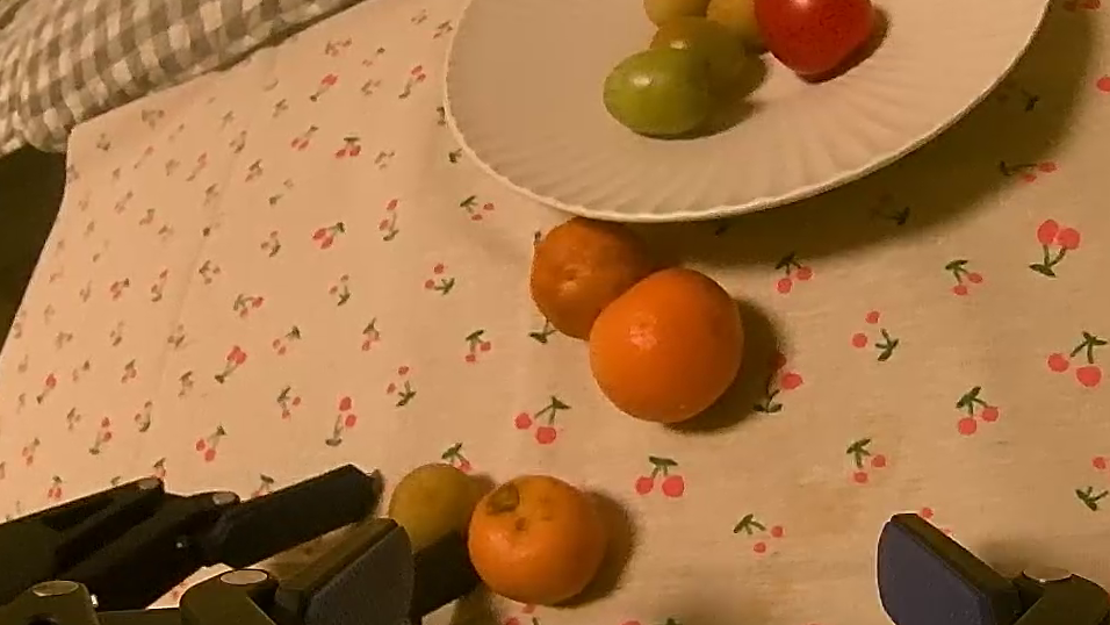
If paint floods the photo upward from the bottom, does the orange located at <668, 339> stay clear of it longer than the red tomato located at <809, 9>?
[A] yes
[B] no
Answer: B
Where would the red tomato located at <809, 9> land, top or bottom, once the image is given a quarter-turn counterclockwise?
[A] top
[B] bottom
Answer: A
If the red tomato located at <809, 9> were pushed a little toward the left edge of the frame, would it get farther from the centre?
[A] no
[B] yes
Answer: A
